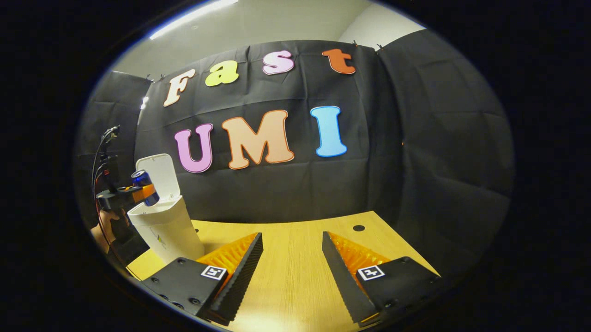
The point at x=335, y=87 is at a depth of 64.8cm.
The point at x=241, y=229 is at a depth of 74.0cm.
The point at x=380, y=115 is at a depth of 66.3cm.
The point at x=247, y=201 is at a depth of 81.2cm.
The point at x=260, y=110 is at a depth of 69.7cm.
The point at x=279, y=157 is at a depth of 74.8cm.
